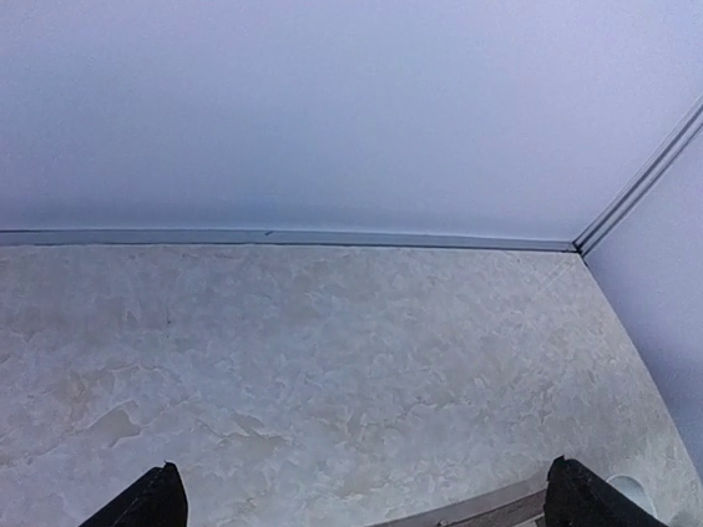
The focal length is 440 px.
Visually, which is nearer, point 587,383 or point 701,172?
point 587,383

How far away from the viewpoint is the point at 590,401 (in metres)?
0.522

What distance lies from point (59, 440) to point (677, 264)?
2.991 feet

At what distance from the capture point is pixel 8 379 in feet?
0.917

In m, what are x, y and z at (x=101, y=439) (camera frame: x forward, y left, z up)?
(0.289, 0.197, -0.136)

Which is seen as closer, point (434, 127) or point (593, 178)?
point (434, 127)

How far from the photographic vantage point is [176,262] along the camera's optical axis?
42.4cm

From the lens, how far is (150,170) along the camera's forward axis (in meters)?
0.404

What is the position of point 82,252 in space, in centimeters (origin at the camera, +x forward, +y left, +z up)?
(38.5, 26.8, 1.3)

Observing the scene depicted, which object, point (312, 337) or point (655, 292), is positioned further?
point (655, 292)

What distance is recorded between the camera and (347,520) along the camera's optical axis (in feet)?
1.056

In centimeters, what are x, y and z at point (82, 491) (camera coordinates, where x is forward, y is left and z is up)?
(25.6, 20.2, -16.9)

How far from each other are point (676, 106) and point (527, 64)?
14.30 inches

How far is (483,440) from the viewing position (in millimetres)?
422

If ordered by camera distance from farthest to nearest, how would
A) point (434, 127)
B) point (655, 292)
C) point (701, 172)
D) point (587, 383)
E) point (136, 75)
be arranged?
1. point (655, 292)
2. point (701, 172)
3. point (587, 383)
4. point (434, 127)
5. point (136, 75)

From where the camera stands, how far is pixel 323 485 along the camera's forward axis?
337mm

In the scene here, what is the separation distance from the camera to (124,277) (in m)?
0.389

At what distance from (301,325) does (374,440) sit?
0.134 metres

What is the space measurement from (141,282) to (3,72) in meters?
0.238

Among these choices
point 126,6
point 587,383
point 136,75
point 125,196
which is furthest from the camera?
point 587,383

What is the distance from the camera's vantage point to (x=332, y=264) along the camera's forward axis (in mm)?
506

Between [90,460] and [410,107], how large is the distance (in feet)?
1.465

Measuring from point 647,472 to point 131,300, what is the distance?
683 mm
